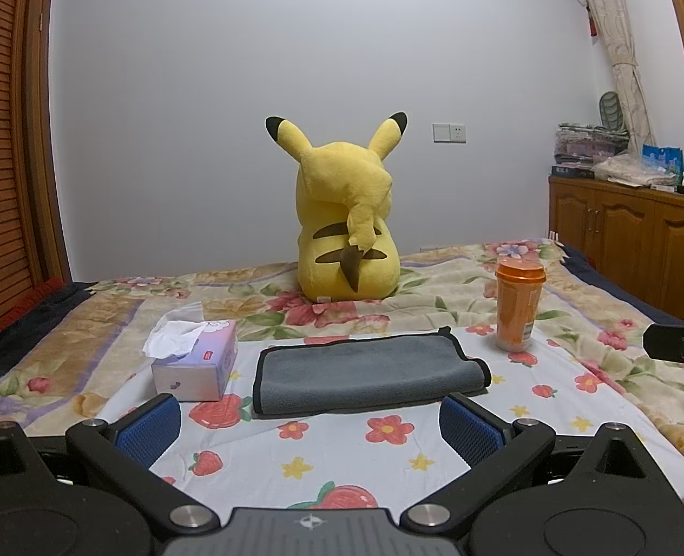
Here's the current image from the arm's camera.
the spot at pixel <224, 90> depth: 1.64 m
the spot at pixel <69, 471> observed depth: 0.08 m
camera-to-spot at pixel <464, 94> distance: 1.77 m
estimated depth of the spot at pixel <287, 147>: 0.96 m
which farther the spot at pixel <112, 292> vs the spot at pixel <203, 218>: The spot at pixel <203, 218>
